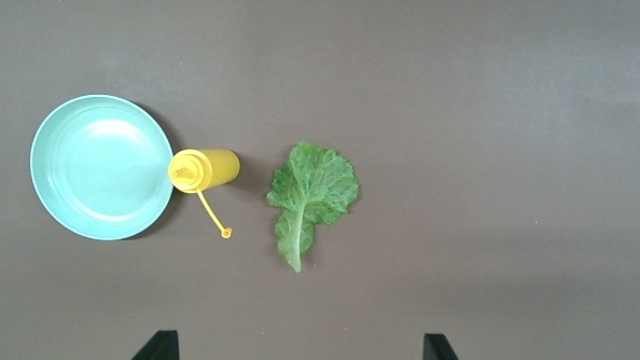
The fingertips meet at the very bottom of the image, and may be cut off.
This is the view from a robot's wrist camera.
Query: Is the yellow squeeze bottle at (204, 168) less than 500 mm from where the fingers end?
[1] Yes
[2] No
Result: 1
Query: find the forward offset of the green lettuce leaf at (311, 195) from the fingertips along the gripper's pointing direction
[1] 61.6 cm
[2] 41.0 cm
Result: 2
